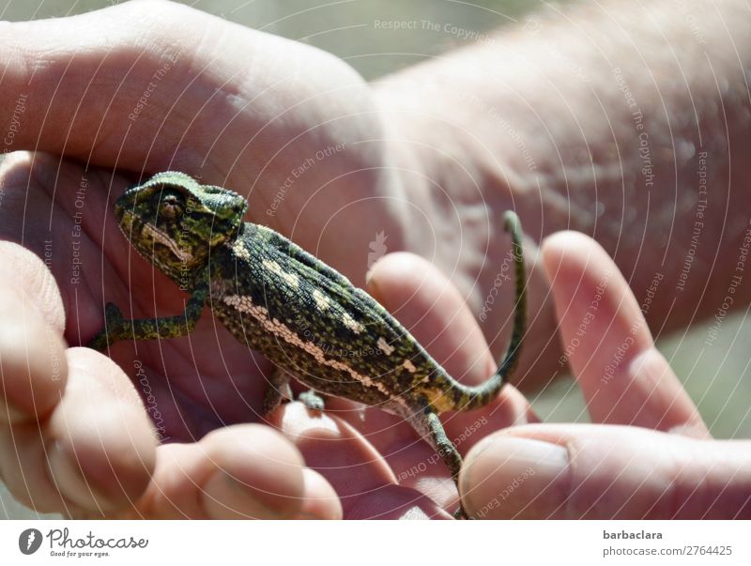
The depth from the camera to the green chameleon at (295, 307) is 21.1cm.
